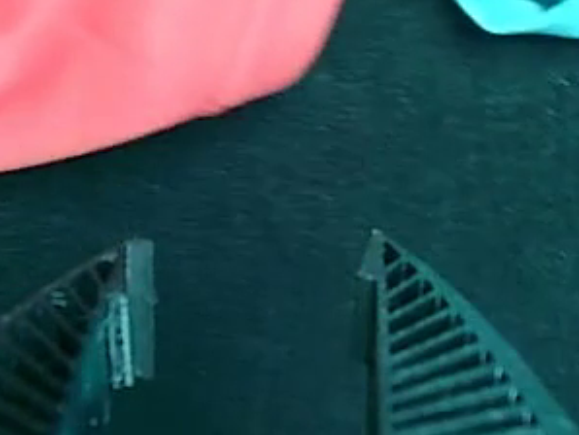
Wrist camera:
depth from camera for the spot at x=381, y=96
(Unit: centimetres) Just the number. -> 20.9
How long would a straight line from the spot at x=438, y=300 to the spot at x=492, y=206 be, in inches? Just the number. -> 4.6
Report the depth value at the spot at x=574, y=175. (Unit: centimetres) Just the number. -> 22.8
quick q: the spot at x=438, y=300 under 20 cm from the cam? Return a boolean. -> True
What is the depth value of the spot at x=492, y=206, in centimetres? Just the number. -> 23.0
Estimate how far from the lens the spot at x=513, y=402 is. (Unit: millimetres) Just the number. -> 100
